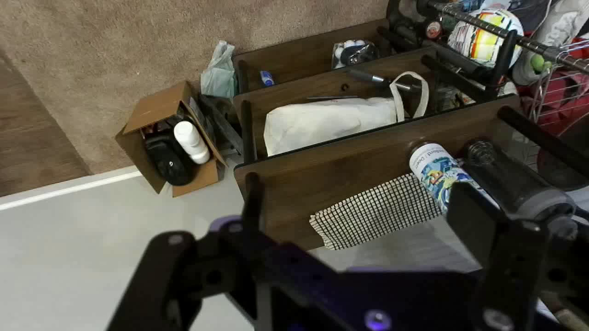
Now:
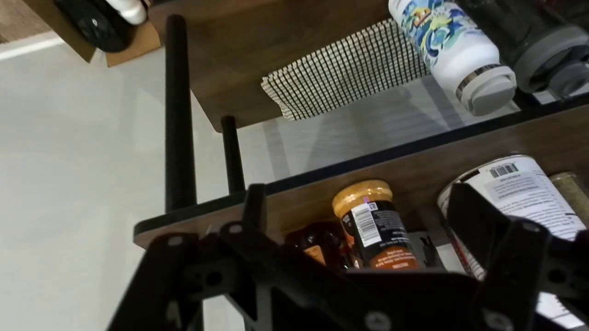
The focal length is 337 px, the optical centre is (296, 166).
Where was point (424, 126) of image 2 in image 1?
[449, 257]
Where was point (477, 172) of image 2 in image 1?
hidden
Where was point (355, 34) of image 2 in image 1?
[384, 183]
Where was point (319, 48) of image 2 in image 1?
[356, 193]
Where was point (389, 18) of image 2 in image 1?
[410, 173]
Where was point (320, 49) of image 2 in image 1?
[357, 195]
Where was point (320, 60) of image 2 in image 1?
[357, 203]
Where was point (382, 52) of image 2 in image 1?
[407, 197]
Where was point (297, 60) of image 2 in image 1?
[339, 203]
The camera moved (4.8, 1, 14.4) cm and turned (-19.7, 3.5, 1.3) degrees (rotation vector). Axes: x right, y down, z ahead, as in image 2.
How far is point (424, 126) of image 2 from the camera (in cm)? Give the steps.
Same point in image 1: (449, 257)
Lens distortion: small
Without the rotation = (449, 257) rotated by (19.7, -3.5, -1.3) degrees = (421, 135)
Parallax in y = 135 - 126 = 9 px, too small to triangulate
Depth by eye: about 84.6 cm
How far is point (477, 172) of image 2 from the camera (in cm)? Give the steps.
Same point in image 1: hidden, so can't triangulate
Depth by eye: about 32.6 cm
